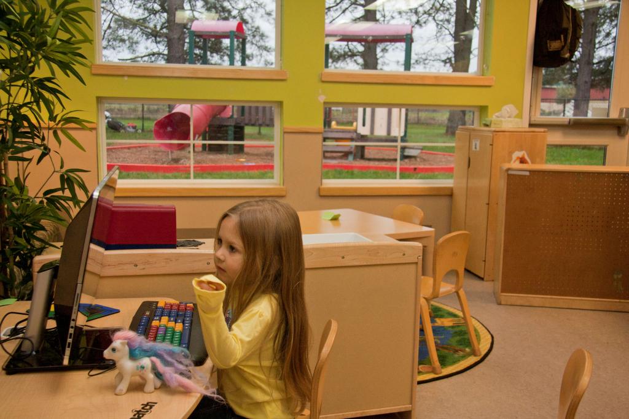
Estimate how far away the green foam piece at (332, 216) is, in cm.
398.9
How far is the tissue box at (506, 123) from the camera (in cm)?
514.5
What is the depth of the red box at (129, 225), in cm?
219.7
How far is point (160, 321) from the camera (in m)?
1.755
